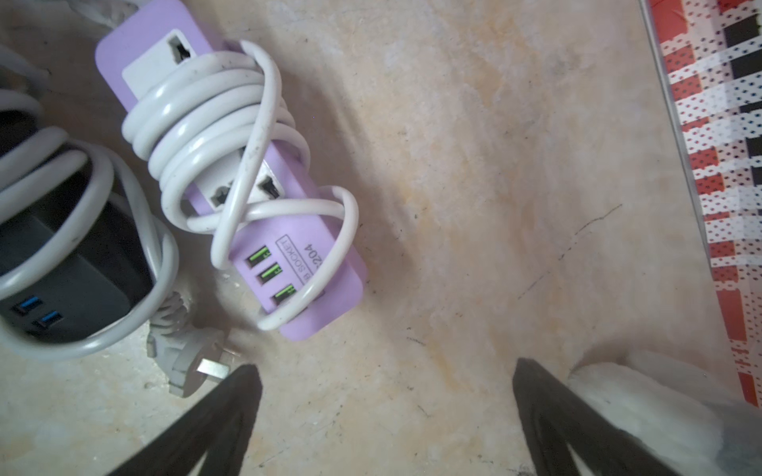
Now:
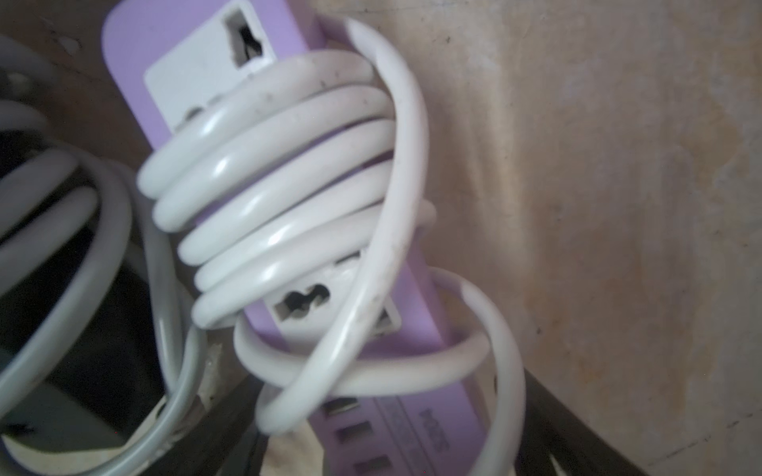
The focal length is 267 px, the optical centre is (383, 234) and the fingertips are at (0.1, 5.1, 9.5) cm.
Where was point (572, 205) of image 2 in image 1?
[412, 129]
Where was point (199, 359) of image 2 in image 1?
[174, 255]
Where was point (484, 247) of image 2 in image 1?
[363, 166]
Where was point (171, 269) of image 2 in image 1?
[145, 201]
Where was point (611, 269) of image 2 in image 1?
[450, 167]
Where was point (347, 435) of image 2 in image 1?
[266, 278]
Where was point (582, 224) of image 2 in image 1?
[422, 140]
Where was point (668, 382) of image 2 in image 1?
[511, 235]
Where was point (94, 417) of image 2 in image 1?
[109, 281]
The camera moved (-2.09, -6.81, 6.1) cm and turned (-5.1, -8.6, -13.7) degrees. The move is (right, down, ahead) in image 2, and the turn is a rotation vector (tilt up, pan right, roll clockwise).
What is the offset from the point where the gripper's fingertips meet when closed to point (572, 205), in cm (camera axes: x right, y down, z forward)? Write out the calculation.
Match in image 1: (412, 129)
Lens distortion: small, but non-square pixels can throw off triangulation
Depth: about 13.0 cm
Right of the camera = (x - centre x) * depth / focal length = (572 - 383) * 13.0 / 267 = 9.2 cm
Down from the camera = (y - centre y) * depth / focal length = (205 - 234) * 13.0 / 267 = -1.4 cm
From the fingertips = (right, down, depth) - fingertips = (9.2, -1.4, 13.0) - (0.1, 5.1, 9.5) = (9.1, -6.5, 3.5) cm
Between the fingers? no
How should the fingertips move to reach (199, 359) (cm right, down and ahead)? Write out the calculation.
Match in image 1: (174, 255)
Lens distortion: small
Without the rotation = (174, 255) rotated by (5.1, 8.6, 13.7) degrees = (235, 190)
Parallax in y = 190 - 359 = -169 px
Pixels from centre = 190 - 234 = -44 px
Depth = (focal length * move down - pixels from centre * move ahead) / parallax = (267 * (-6.81) - (-44) * 6.1) / (-169) = (-1818.27 - (-268.4)) / (-169) = -1549.87 / (-169) = 9.2 cm
Right of the camera: about -6.4 cm
Down from the camera: about 4.0 cm
From the fingertips = (right, down, depth) - fingertips = (-6.4, 4.0, 9.2) - (0.1, 5.1, 9.5) = (-6.5, -1.1, -0.3) cm
Between the fingers? no
